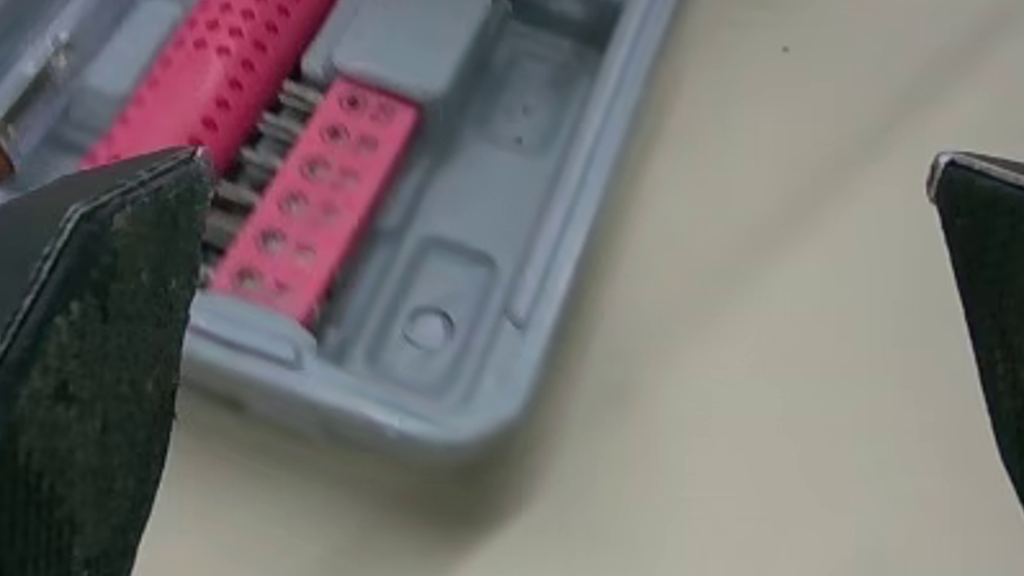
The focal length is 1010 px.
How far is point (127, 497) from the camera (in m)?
0.077
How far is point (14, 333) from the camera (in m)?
0.061
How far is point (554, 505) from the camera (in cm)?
13.8
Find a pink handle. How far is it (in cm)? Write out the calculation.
Position in the image: (217, 78)
Endpoints: (196, 6), (288, 71)
Apparent size = √((288 − 196)² + (71 − 6)²) = 113 px
Actual size ≈ 1.9 cm
Distance = focal length × actual size ÷ apparent size = 1010 × 1.9 ÷ 113 = 17.0 cm
